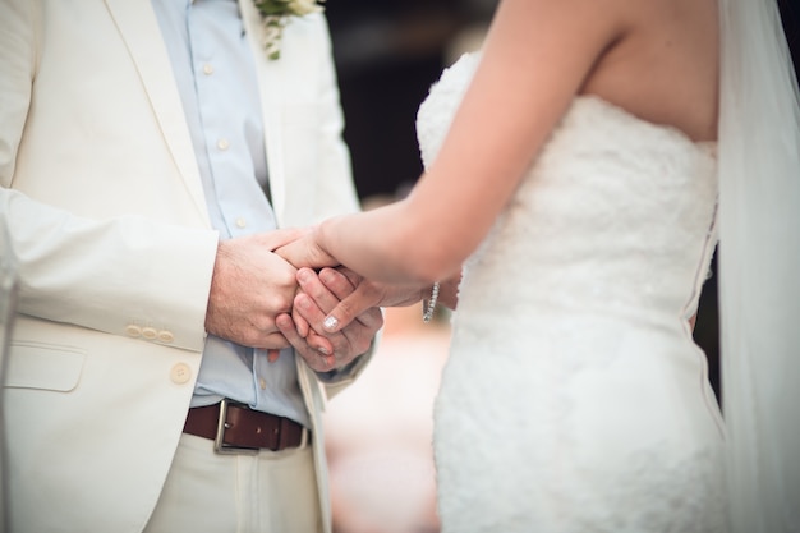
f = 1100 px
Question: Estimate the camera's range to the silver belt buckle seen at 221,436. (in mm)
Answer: 1039 millimeters

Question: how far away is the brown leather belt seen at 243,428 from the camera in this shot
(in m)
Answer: 1.054 meters

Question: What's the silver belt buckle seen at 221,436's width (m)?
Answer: 0.040 meters

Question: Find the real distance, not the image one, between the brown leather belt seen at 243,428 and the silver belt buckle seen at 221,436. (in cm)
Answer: 2.4 centimeters

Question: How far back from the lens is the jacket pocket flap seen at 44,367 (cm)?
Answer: 98.8 centimeters

